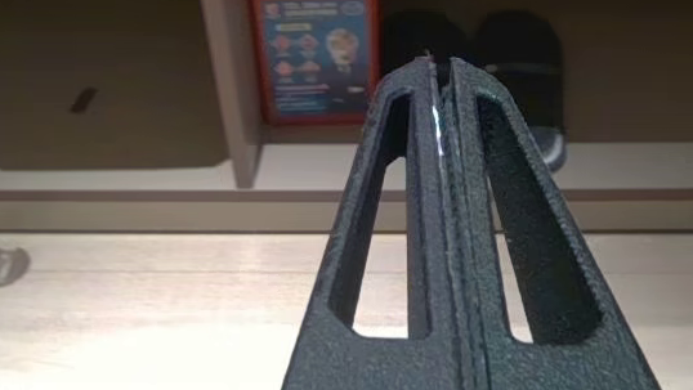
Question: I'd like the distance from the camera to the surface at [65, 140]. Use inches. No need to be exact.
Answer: I'd say 39 in.

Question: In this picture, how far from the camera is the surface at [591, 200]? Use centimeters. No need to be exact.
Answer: Approximately 92 cm.

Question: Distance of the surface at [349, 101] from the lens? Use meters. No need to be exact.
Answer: About 0.97 m.

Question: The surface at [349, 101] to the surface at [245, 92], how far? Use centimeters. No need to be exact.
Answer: Somewhere around 14 cm.

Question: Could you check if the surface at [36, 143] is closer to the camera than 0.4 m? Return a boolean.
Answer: false

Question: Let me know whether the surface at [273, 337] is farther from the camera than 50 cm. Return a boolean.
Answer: true

